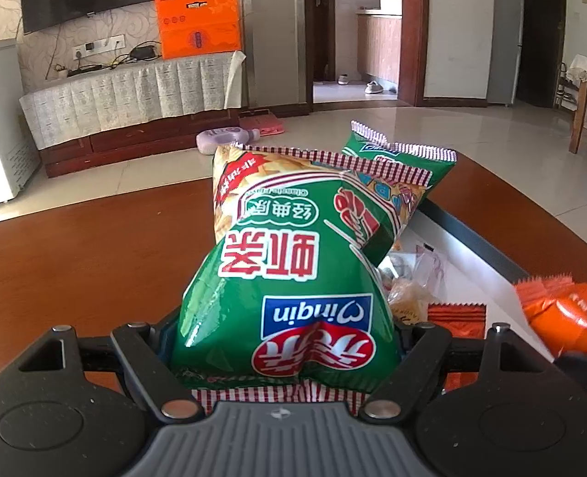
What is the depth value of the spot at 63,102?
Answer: 135 cm
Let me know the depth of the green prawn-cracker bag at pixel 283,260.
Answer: 9 cm
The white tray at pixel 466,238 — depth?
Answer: 27 cm
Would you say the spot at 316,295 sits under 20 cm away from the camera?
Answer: Yes
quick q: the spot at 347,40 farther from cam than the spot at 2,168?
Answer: Yes
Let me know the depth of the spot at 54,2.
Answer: 123 cm
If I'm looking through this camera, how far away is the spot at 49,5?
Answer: 123 cm
